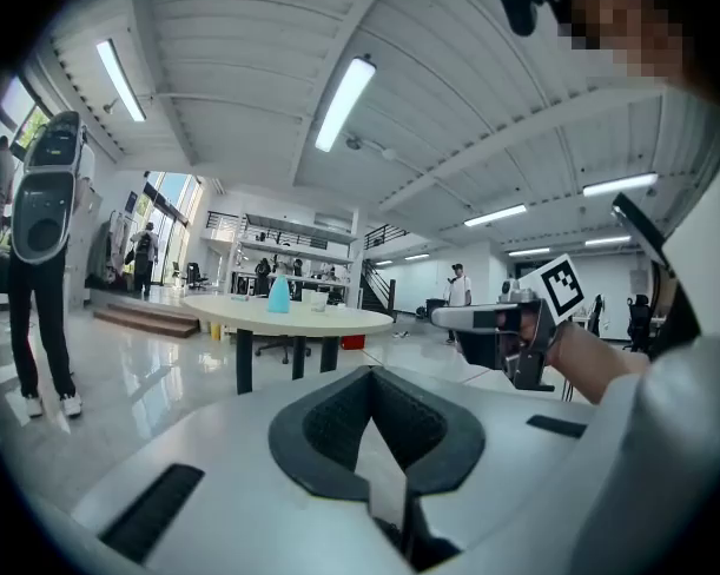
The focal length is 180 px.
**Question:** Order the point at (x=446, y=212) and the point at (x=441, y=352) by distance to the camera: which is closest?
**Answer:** point at (x=441, y=352)

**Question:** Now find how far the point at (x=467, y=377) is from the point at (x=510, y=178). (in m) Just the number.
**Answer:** 3.02

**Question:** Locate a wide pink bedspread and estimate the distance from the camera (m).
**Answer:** Wide pink bedspread not visible.

